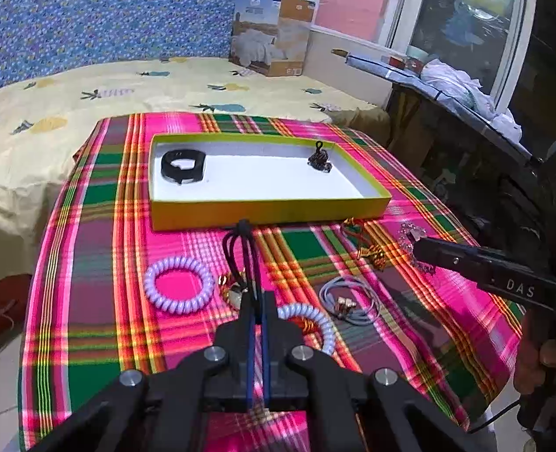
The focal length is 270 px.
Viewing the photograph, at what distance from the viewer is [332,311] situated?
208 mm

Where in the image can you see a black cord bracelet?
(241, 245)

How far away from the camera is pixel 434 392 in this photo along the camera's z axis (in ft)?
0.534

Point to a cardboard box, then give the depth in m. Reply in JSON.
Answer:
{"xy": [271, 42], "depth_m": 1.237}

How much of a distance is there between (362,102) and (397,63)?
0.501 m

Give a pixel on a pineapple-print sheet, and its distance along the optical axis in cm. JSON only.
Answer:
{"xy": [41, 134], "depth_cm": 42.8}

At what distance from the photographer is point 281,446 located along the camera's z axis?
12.0 centimetres

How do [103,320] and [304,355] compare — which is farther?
[103,320]

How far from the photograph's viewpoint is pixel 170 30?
43.84 inches

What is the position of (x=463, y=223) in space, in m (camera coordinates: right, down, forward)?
(0.575, -0.009, 0.694)

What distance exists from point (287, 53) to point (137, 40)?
2.777ft

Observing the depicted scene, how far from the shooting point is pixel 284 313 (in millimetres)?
181

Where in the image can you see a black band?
[183,166]

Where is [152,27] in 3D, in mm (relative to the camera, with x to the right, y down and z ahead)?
(-636, -1062, 1024)

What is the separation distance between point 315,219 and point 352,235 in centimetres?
4.4

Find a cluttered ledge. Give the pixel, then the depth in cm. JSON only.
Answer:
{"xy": [458, 90], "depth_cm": 62.2}

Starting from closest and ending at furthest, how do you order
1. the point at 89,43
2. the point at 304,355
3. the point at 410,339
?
the point at 304,355
the point at 410,339
the point at 89,43

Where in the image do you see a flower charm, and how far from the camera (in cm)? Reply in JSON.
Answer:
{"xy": [350, 301], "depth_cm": 20.9}

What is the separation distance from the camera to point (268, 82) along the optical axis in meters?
1.223

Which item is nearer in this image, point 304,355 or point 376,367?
point 304,355

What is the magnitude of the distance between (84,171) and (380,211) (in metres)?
0.371

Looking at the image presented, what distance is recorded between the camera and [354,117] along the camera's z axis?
1043 millimetres

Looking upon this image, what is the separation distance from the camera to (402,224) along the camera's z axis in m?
0.345
